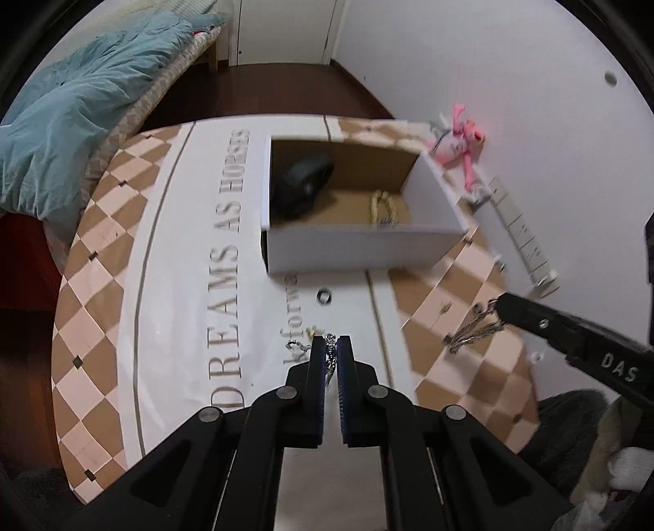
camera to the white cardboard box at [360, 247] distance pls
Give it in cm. 20.3
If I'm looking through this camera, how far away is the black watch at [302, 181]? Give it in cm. 22.3
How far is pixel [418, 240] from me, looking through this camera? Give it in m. 0.207
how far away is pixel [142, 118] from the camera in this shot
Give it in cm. 39.7
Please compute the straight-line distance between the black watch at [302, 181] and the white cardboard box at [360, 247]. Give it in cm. 8.5
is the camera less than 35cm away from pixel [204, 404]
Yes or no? Yes
